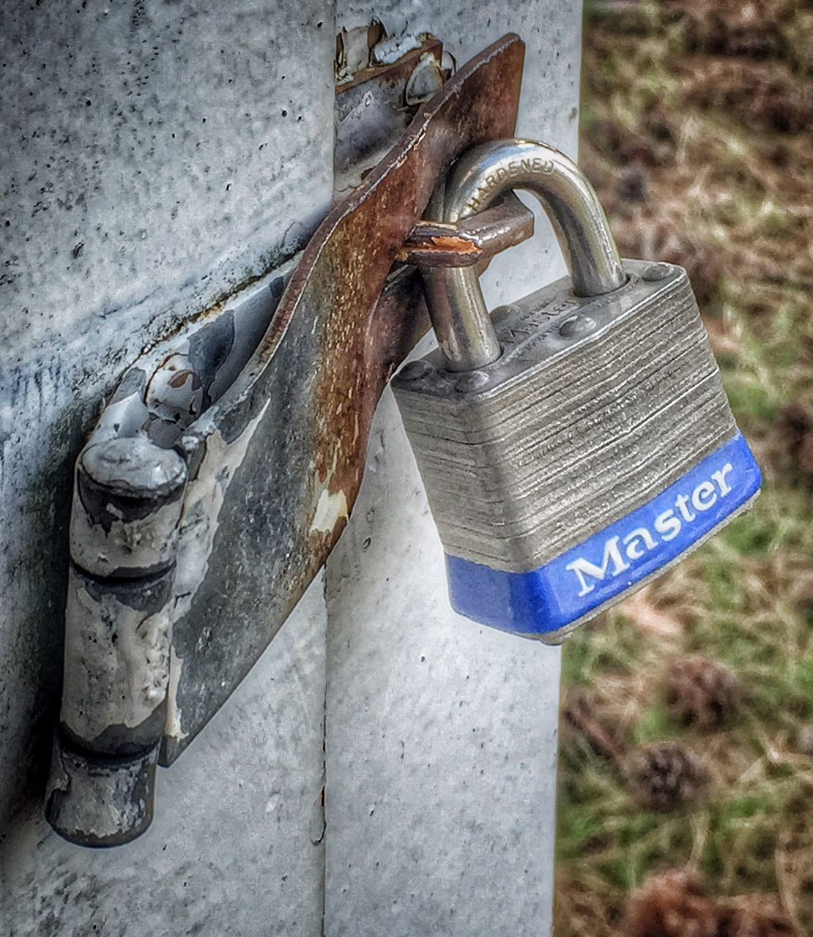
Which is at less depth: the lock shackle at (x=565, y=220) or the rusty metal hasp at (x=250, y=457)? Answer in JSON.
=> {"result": "rusty metal hasp"}
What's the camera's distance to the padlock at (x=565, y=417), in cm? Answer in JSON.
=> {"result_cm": 26.8}
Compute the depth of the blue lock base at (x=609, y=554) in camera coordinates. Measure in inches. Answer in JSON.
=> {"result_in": 10.8}
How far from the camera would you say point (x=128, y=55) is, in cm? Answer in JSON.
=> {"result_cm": 22.3}
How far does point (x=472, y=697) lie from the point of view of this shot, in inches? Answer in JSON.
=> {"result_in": 13.0}
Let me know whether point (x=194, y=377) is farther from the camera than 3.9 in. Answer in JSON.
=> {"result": true}
